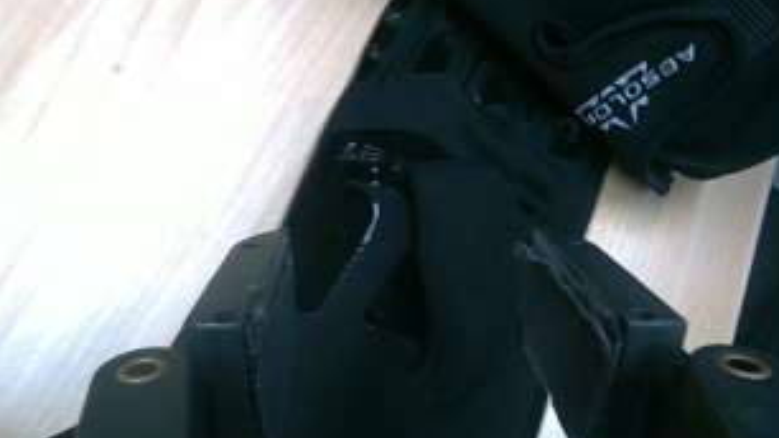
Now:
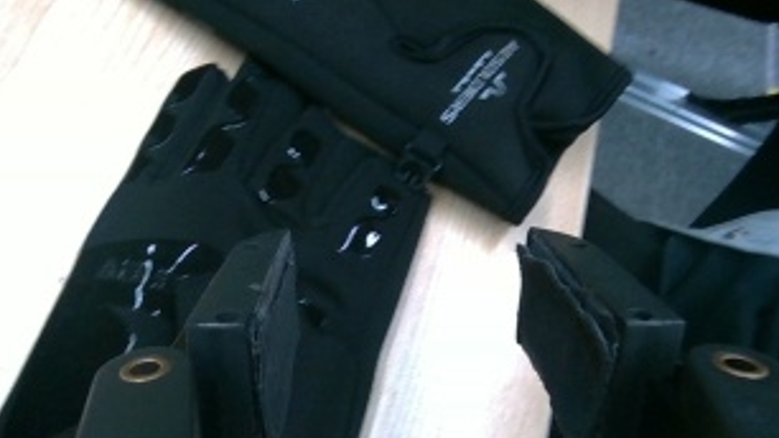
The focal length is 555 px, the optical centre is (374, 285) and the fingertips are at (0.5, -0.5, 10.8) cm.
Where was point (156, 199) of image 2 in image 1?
[387, 96]
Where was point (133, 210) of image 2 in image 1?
[367, 103]
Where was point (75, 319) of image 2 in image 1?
[322, 193]
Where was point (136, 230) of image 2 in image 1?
[371, 121]
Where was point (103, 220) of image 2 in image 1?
[339, 110]
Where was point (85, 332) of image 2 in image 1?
[334, 203]
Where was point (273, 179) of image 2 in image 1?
[486, 87]
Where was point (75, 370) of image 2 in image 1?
[332, 236]
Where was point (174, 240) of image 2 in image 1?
[407, 132]
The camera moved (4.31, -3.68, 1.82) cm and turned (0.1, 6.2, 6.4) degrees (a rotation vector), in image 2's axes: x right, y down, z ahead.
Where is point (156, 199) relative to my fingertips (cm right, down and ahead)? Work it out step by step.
In image 1: (387, 96)
Lens distortion: small
Corrected for the turn = (387, 96) rotated by (-0.1, -6.2, -6.4) degrees = (306, 99)
Shift in x = 306 - 156 = 150 px
Pixels from centre = 306 - 374 = -68 px
Depth = (focal length * move right - pixels from centre * move ahead) / shift = (555 * 4.31 - (-68) * 1.82) / 150 = (2392.05 - (-123.76)) / 150 = 2515.81 / 150 = 16.8 cm
Right of the camera = (x - centre x) * depth / focal length = (156 - 374) * 16.8 / 555 = -6.6 cm
Down from the camera = (y - centre y) * depth / focal length = (199 - 285) * 16.8 / 555 = -2.6 cm
From the fingertips = (right, down, depth) - fingertips = (-6.6, -2.6, 16.8) - (0.5, -0.5, 10.8) = (-7.1, -2.1, 6.0) cm
Between the fingers? no
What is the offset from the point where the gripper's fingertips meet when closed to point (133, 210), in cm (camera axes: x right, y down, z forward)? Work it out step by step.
In image 1: (367, 103)
Lens distortion: small
Corrected for the turn = (367, 103) rotated by (-0.1, -6.2, -6.4) degrees = (286, 108)
Shift in x = 286 - 133 = 153 px
Pixels from centre = 286 - 374 = -88 px
Depth = (focal length * move right - pixels from centre * move ahead) / shift = (555 * 4.31 - (-88) * 1.82) / 153 = (2392.05 - (-160.16)) / 153 = 2552.21 / 153 = 16.7 cm
Right of the camera = (x - centre x) * depth / focal length = (133 - 374) * 16.7 / 555 = -7.3 cm
Down from the camera = (y - centre y) * depth / focal length = (210 - 285) * 16.7 / 555 = -2.3 cm
From the fingertips = (right, down, depth) - fingertips = (-7.3, -2.3, 16.7) - (0.5, -0.5, 10.8) = (-7.8, -1.8, 5.9) cm
Between the fingers? no
